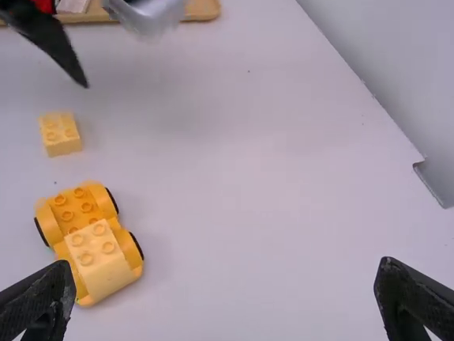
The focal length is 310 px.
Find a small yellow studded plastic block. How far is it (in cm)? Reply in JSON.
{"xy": [60, 133], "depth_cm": 29.8}
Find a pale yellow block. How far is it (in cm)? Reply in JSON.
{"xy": [96, 258], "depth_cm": 22.1}
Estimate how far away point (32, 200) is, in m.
0.275
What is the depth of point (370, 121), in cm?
43.2
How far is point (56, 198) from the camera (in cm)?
25.6
